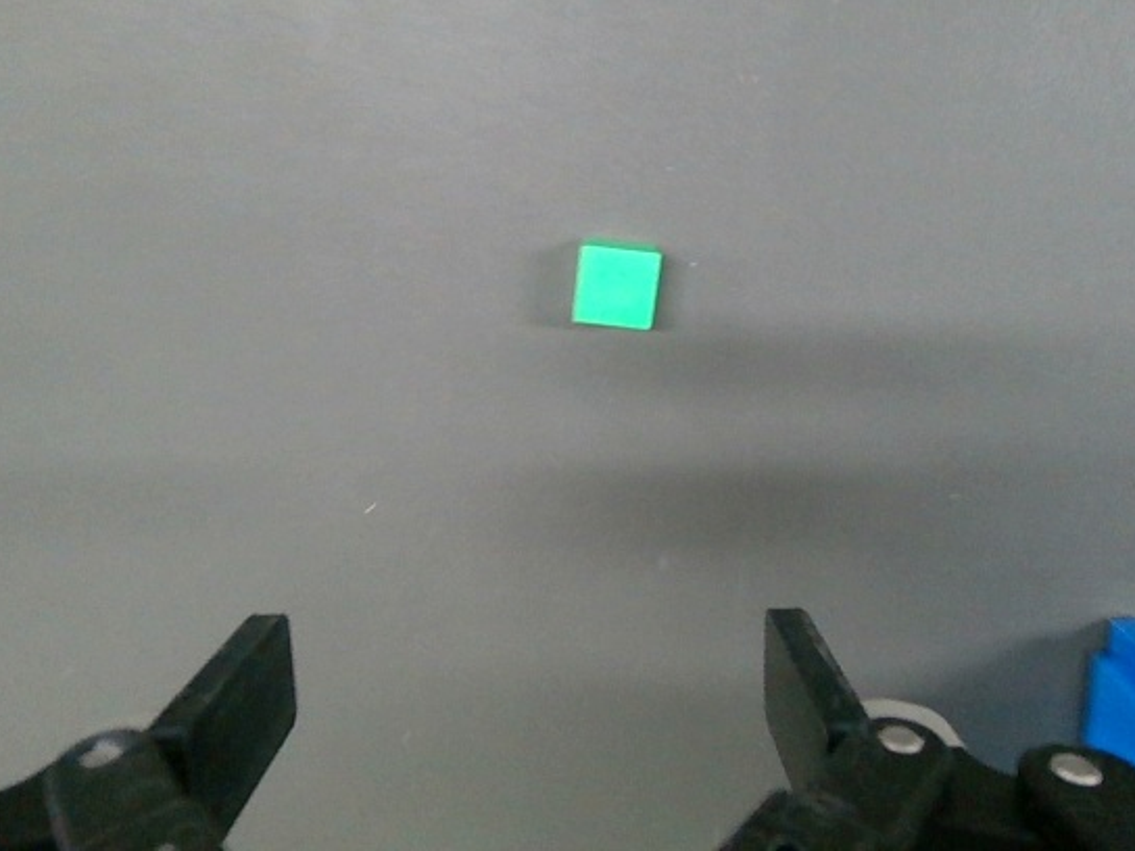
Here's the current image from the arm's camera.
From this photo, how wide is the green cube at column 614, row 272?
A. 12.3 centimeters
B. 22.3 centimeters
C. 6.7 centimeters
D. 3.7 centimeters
D. 3.7 centimeters

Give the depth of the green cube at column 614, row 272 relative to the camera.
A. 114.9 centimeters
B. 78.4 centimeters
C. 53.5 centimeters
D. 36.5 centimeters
D. 36.5 centimeters

